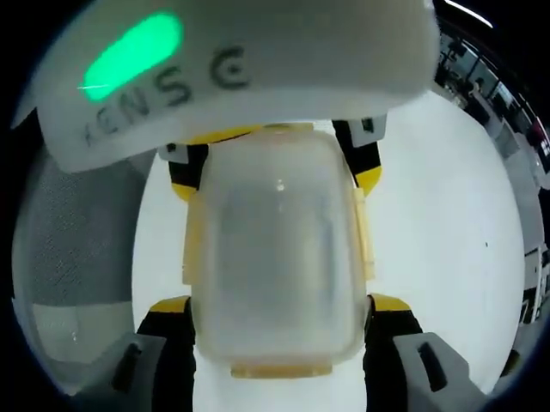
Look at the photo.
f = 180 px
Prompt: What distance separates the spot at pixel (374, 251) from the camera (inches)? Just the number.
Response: 6.7

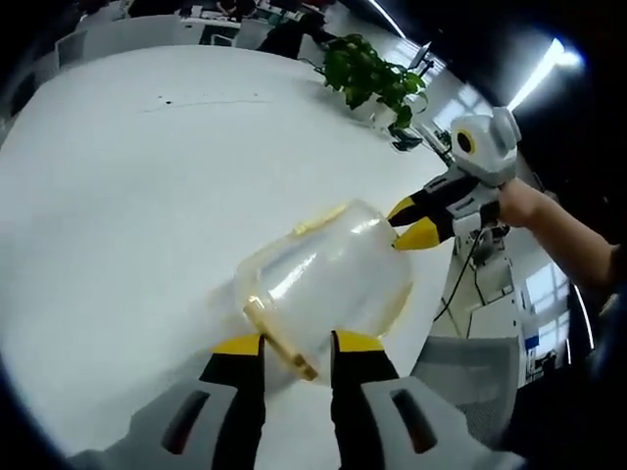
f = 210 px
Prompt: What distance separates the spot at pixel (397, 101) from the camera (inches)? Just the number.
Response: 20.2

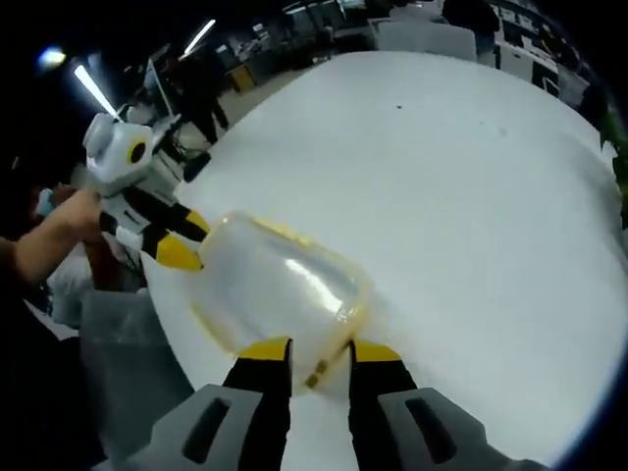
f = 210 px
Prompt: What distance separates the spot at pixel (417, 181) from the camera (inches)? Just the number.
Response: 9.3

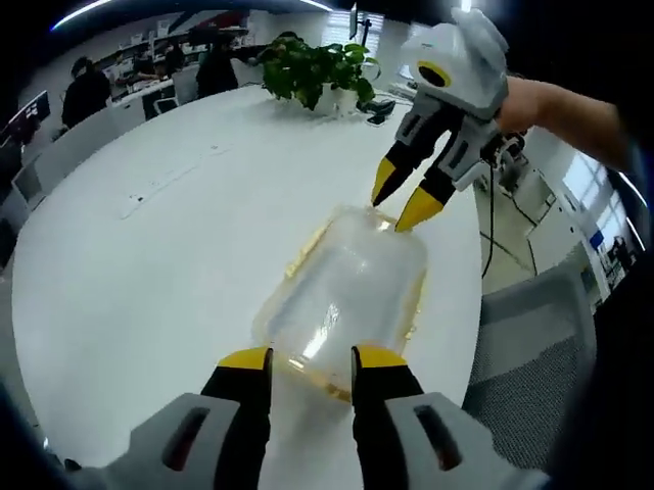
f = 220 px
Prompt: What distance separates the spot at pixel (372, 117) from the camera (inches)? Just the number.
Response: 26.6

